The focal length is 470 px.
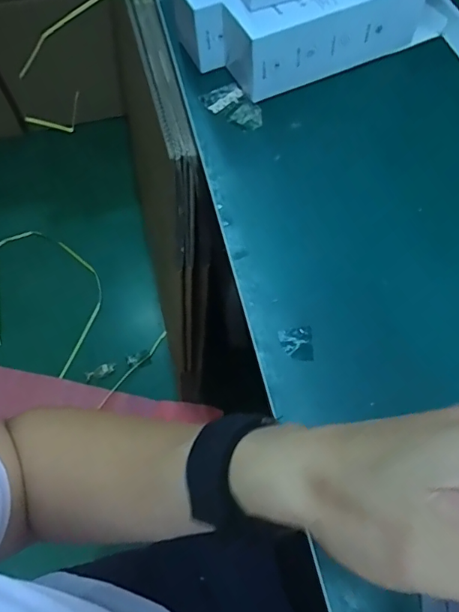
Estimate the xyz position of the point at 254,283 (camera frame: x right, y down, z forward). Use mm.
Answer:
(21, -18, 388)

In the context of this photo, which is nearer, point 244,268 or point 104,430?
point 104,430

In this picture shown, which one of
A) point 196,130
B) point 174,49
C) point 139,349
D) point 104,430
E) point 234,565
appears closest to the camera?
point 104,430

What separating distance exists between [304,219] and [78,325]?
36.00 inches

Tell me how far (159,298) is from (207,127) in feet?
2.67

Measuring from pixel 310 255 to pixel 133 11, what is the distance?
47.2 centimetres

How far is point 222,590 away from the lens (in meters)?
0.43

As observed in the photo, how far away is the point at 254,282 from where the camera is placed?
0.39 metres

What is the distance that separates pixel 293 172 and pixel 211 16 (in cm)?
18.5

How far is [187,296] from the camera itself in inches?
28.01

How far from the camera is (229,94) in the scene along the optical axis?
0.50m

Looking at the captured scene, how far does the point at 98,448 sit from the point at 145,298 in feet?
3.39

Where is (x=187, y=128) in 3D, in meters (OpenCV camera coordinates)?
(-0.044, -0.189, 0.506)

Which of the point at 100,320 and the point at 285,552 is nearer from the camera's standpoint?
the point at 285,552

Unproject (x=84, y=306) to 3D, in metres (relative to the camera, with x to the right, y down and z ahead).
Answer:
(-0.368, 0.001, 1.204)

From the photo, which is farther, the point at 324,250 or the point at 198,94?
the point at 198,94

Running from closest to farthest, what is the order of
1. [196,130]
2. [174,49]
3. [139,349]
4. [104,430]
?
[104,430]
[196,130]
[174,49]
[139,349]

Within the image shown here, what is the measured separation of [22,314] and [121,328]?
0.816 ft

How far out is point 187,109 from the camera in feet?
1.67

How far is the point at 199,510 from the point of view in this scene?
21.3 cm

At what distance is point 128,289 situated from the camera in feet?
4.37

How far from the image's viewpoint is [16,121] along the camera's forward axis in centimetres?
162.3

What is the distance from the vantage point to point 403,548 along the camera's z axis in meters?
0.14
